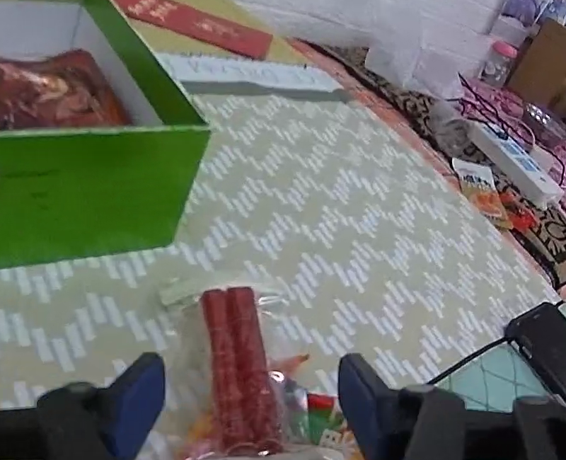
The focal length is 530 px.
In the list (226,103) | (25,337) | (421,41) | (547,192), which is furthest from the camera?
(421,41)

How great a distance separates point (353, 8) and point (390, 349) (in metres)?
0.859

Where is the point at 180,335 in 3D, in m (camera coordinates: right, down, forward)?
(-0.043, 0.044, 0.213)

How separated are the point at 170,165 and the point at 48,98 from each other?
87mm

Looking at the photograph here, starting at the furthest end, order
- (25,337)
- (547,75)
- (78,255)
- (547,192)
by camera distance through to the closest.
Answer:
(547,75)
(547,192)
(78,255)
(25,337)

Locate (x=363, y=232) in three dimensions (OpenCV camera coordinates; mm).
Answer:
(50, 1, 328)

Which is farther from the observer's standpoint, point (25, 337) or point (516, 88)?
point (516, 88)

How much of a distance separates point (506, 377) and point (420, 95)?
0.695 m

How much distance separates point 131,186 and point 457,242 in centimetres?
24.8

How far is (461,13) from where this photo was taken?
1.137m

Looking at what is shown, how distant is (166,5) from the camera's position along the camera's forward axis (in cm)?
52.9

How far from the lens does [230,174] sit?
32.0 centimetres

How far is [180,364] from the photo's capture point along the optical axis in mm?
202

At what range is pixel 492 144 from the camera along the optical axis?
2.605ft

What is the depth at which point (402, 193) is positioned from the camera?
0.382 meters

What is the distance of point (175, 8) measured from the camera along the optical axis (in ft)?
1.739

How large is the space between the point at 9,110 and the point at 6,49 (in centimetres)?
14.0

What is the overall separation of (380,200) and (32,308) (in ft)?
0.824

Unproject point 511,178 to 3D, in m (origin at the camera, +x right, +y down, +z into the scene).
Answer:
(0.356, -0.080, 0.765)

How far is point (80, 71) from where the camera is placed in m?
0.273

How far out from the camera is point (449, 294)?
0.314 metres

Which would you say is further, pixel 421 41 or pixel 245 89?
pixel 421 41

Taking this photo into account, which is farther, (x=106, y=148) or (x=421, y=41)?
(x=421, y=41)
